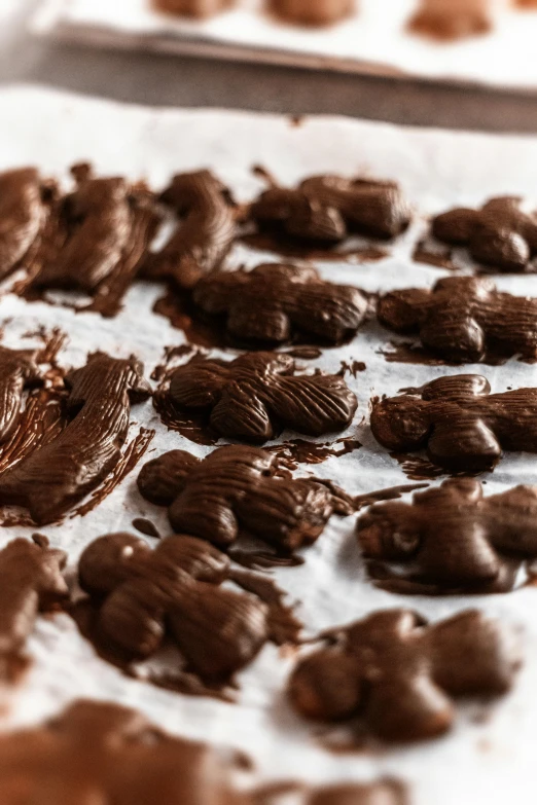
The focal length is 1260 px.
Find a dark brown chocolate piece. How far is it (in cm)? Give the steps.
Pixel: (406, 671)
Edge pixels: (289, 692), (517, 651)
Span in pixels = sqrt((517 - 289)^2 + (692 - 651)^2) = 232 px
Actual span ≈ 7.0 cm
Depth = focal length * actual span / span in pixels = 1260 * 7.0 / 232 = 38.0 cm
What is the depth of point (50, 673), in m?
0.394
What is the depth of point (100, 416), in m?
0.467
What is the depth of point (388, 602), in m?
0.409
